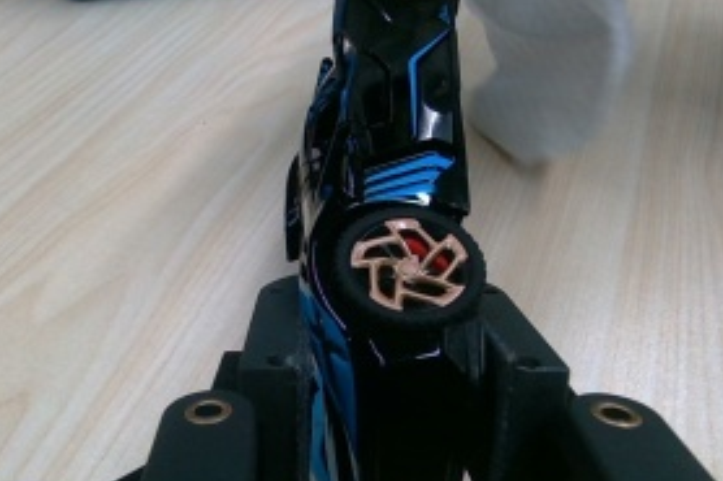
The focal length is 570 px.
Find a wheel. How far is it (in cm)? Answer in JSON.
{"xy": [409, 261], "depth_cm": 7.1}
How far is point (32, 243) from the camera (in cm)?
17.5
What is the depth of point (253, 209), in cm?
18.1
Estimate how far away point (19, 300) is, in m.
0.16
